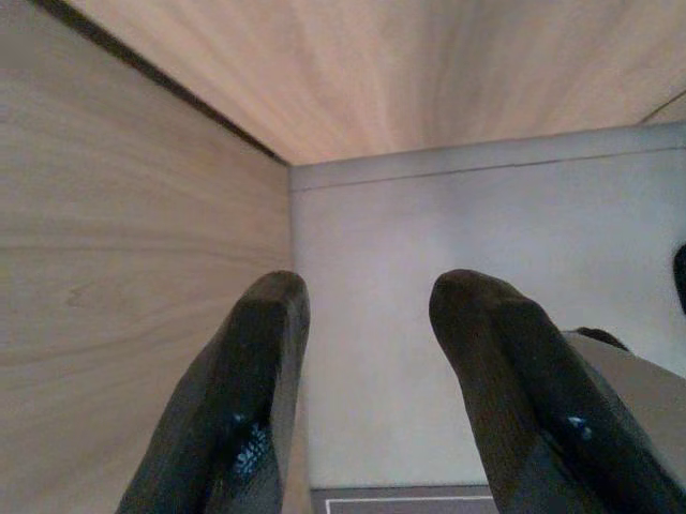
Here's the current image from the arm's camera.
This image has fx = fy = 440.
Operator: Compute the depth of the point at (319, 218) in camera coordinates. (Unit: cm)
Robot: 70cm
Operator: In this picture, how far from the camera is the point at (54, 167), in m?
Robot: 0.26m
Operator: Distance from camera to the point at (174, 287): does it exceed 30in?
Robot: No
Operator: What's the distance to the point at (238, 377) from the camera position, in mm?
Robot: 60mm
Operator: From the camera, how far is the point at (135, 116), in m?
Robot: 0.34m
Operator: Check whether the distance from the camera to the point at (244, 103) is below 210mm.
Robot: No
